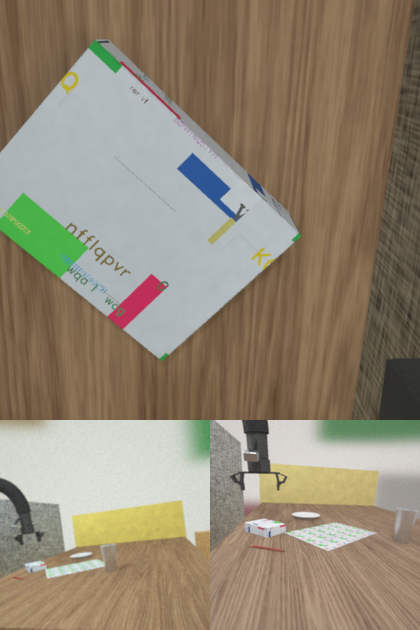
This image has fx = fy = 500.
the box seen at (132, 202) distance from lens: 21.0 centimetres
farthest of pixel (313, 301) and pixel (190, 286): Pixel (313, 301)
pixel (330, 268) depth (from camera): 25.9 centimetres
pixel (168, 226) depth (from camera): 21.4 centimetres
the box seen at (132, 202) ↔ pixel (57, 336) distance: 10.5 centimetres
